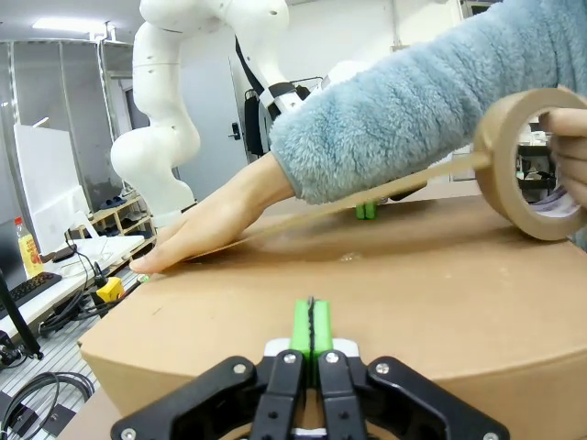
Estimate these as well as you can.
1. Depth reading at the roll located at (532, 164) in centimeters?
224.8 centimetres.
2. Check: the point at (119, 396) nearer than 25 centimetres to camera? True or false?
True.
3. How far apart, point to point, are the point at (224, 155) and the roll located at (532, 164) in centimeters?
337.9 centimetres.
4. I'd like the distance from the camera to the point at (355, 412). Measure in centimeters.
7.7 centimetres.
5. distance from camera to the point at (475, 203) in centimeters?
30.3 centimetres.
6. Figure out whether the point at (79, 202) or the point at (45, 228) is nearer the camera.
The point at (45, 228).
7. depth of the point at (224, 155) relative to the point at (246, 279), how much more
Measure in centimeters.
368.2 centimetres.
